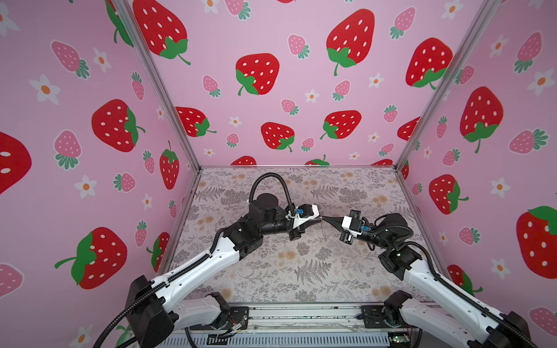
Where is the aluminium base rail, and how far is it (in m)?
(325, 325), 0.746 m
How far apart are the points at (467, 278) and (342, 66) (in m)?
0.957
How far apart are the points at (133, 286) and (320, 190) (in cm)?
88.5
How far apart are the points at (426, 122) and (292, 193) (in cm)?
73.5
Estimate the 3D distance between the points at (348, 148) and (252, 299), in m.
0.881
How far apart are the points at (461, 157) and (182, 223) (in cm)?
124.0
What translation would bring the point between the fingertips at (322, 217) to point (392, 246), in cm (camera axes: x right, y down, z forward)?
17.1, 6.4, -9.4
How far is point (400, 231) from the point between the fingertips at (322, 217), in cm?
21.6
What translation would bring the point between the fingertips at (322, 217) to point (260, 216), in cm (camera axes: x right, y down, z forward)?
-17.5, -2.1, -13.0
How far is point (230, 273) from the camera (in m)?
0.861
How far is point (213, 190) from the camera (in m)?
1.138
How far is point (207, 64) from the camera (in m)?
0.856
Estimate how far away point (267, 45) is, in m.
0.807
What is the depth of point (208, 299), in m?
0.633
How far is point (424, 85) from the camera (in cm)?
92.3
